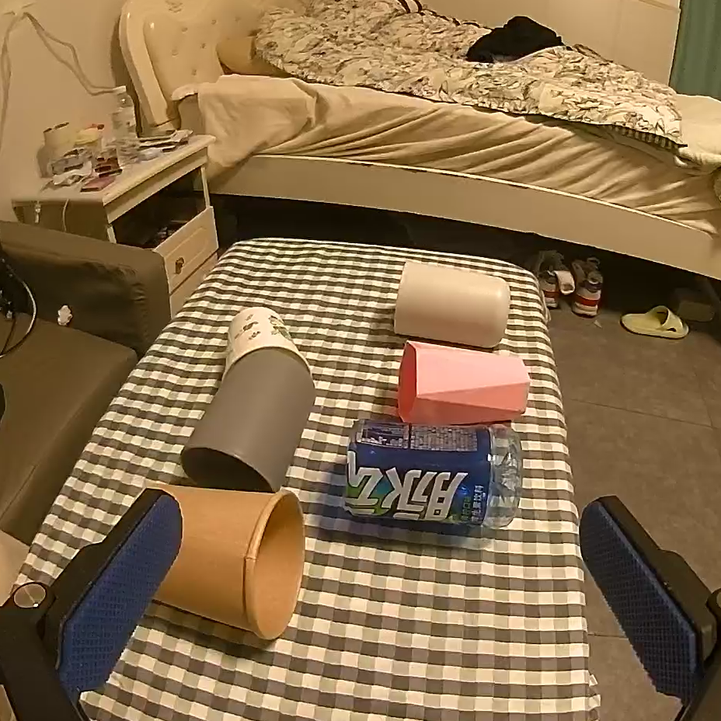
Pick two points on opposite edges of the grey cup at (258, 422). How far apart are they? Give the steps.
True span ~ 6.6 cm
Endpoints: (210, 404), (300, 439)
Span in the image = sqrt((300 - 210)**2 + (439 - 404)**2) = 97 px
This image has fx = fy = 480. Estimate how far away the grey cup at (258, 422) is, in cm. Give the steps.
Depth = focal length * true span / span in the image = 480 * 6.6 / 97 = 32.7 cm
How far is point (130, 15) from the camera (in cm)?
103.4
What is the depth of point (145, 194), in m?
1.058
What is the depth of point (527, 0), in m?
1.946
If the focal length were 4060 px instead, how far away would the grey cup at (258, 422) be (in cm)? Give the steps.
Depth = focal length * true span / span in the image = 4060 * 6.6 / 97 = 276.2 cm
